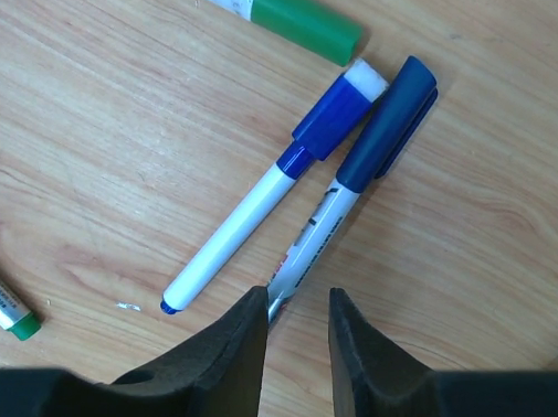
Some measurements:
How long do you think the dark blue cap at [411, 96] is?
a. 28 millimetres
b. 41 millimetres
b.
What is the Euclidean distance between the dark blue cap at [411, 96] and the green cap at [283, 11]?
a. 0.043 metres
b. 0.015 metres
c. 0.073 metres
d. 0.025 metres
a.
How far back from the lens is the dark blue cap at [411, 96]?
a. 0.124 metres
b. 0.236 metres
a.
